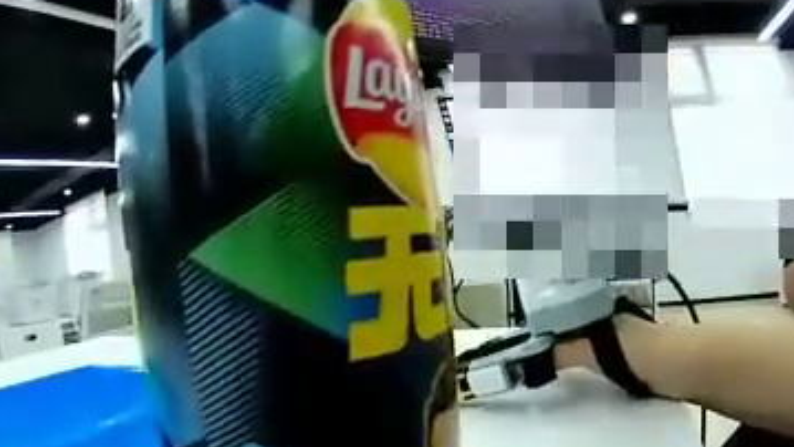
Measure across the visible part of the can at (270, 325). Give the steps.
Real size: about 5.1 cm
Endpoints: (143, 344), (447, 300)
Size in the image = sqrt((447 - 143)^2 + (344 - 300)^2) = 307 px
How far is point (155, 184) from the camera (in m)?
0.07
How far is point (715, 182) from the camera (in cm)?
302.5
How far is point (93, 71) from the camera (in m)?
3.38
